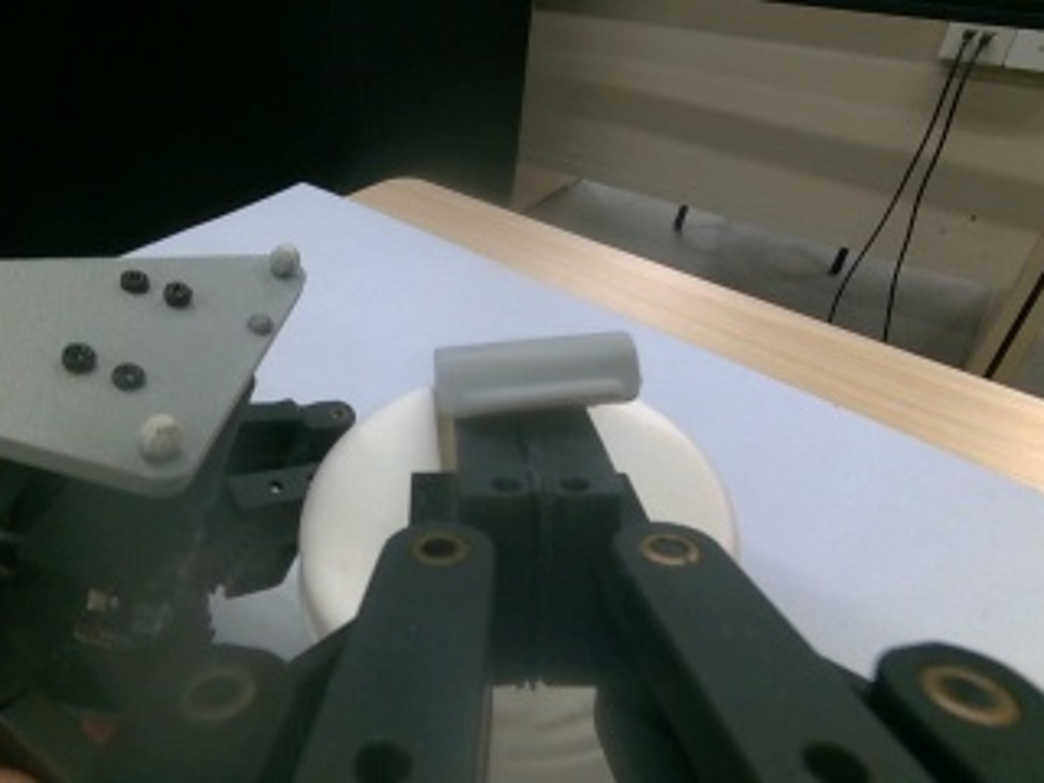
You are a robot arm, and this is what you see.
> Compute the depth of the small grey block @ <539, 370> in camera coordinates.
around 9.7 centimetres
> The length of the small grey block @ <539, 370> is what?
around 2.8 centimetres
